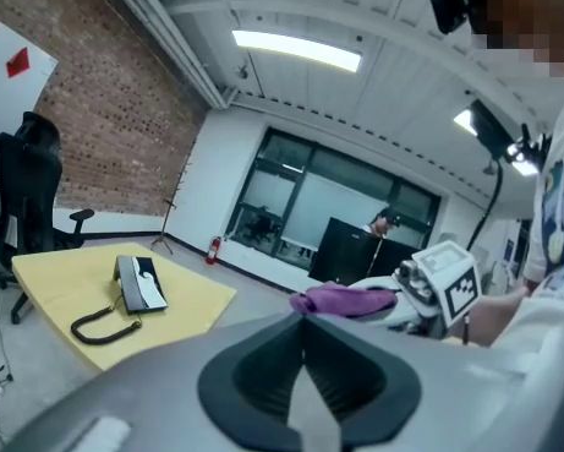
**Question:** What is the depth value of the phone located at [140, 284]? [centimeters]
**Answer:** 43.5 cm.

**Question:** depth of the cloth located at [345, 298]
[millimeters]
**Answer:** 187 mm.

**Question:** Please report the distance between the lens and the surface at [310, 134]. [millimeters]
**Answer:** 2841 mm.

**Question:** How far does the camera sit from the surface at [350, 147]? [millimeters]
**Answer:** 2714 mm.

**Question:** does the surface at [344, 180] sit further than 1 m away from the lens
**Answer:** Yes.

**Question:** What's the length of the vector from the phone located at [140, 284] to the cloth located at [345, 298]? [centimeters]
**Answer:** 52.9 cm.

